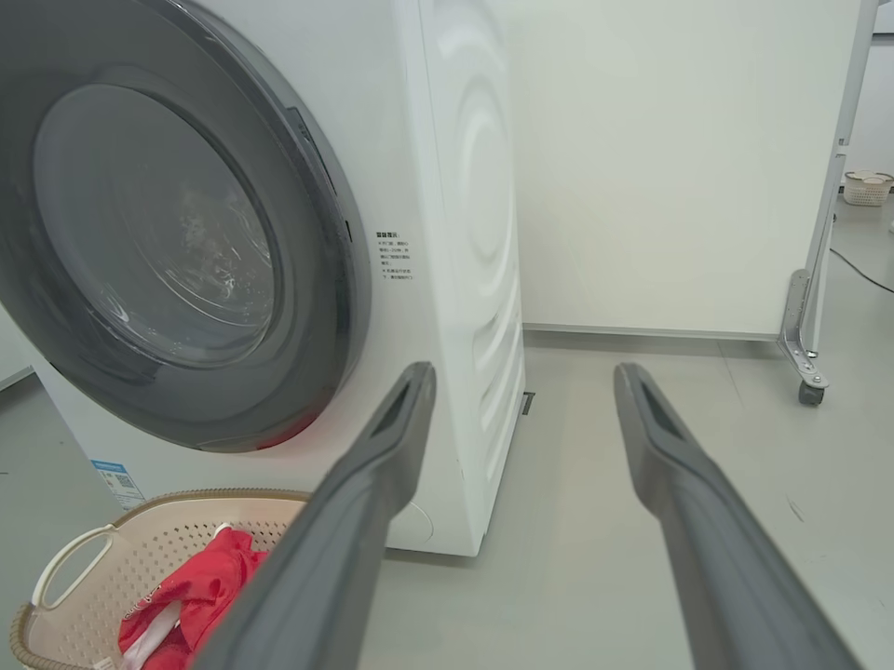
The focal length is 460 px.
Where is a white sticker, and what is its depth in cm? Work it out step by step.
Position in the image: (397, 263)
Endpoints: (393, 231), (397, 281)
Span in the image = √((397 − 393)² + (281 − 231)²) = 50 px
Physical span ≈ 4.2 cm
Depth = focal length × physical span / span in the image = 460 × 4.2 / 50 = 38.6 cm
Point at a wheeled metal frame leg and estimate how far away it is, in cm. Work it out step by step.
Position in the image: (815, 382)
Endpoints: (790, 285), (810, 405)
Span in the image = √((810 − 790)² + (405 − 285)²) = 122 px
Physical span ≈ 23.2 cm
Depth = focal length × physical span / span in the image = 460 × 23.2 / 122 = 87.5 cm
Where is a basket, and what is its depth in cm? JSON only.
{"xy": [65, 629], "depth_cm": 44.4}
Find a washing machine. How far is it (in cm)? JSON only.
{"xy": [227, 178], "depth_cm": 38.9}
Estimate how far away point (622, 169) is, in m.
0.826
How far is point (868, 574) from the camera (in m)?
0.547
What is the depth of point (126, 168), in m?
0.424
